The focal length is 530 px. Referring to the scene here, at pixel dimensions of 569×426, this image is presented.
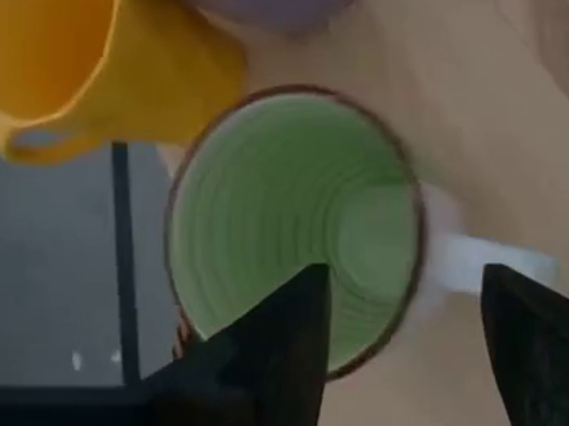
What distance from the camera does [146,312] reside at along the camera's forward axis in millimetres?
1522

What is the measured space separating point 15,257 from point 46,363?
1.141 ft

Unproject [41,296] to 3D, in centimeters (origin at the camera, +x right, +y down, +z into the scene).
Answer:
(-71.9, 25.0, 173.2)

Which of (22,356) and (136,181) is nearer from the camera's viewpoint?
(136,181)

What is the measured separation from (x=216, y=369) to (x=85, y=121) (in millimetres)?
181

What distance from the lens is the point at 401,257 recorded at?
0.234 metres

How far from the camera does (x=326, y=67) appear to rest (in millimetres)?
266

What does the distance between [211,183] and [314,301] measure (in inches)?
3.79

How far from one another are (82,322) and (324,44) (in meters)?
1.551

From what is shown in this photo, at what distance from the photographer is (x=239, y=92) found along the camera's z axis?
289mm

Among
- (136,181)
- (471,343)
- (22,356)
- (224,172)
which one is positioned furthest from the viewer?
(22,356)

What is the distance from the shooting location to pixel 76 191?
1675 mm

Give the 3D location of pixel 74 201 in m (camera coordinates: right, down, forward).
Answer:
(-0.609, -0.036, 1.677)

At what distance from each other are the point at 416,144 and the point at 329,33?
0.076 meters

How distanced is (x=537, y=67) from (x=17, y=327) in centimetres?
186.2

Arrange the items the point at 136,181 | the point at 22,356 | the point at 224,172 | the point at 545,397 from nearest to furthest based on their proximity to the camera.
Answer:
the point at 545,397 < the point at 224,172 < the point at 136,181 < the point at 22,356

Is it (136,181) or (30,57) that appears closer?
(30,57)

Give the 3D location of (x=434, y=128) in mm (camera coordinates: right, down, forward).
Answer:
(69, -39, 235)

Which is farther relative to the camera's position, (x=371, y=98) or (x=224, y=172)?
(x=371, y=98)

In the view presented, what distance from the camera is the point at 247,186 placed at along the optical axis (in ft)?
0.622

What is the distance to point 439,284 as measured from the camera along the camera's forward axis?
228 millimetres

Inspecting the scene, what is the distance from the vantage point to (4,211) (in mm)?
1832

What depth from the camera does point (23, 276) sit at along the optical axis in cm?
177.2
